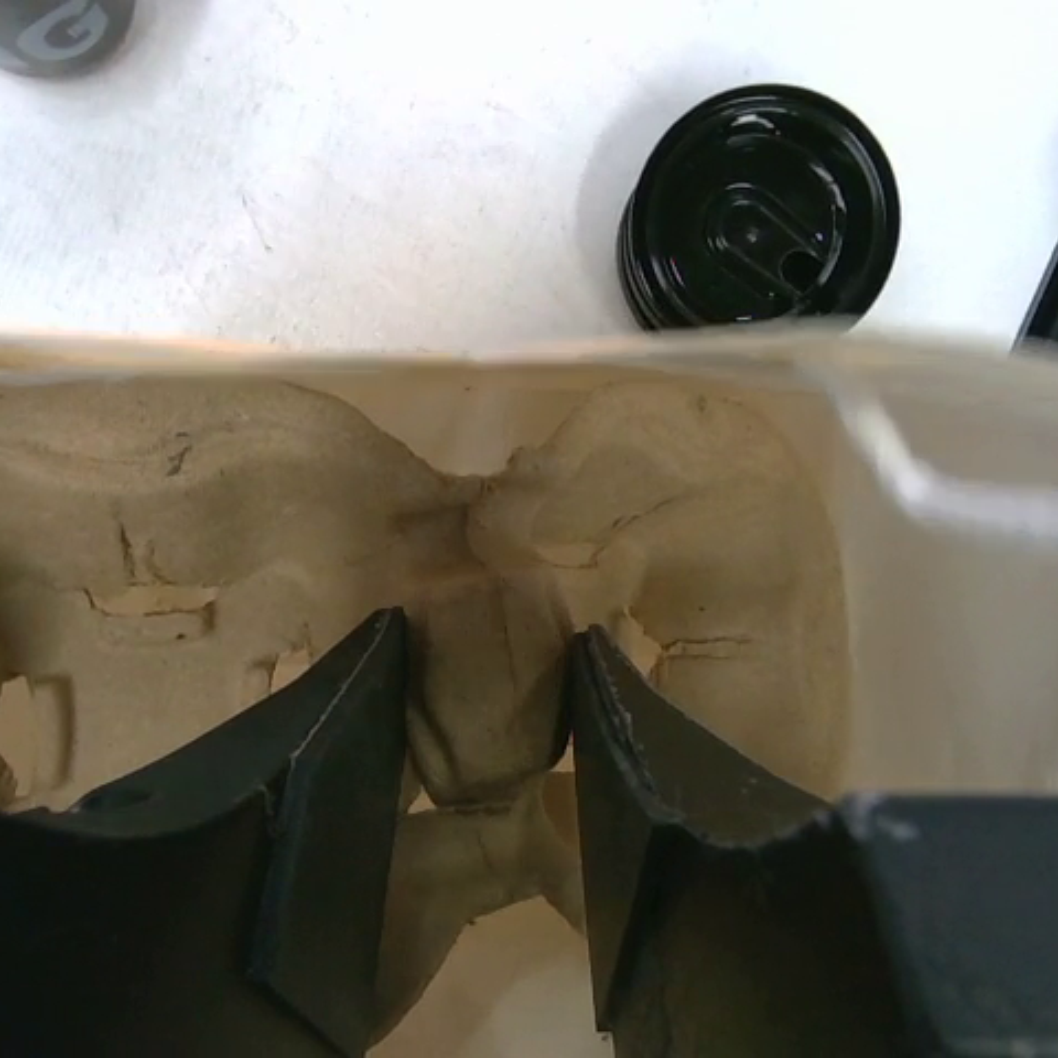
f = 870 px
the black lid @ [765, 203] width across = 0.092 m.
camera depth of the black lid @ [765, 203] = 0.295 m.
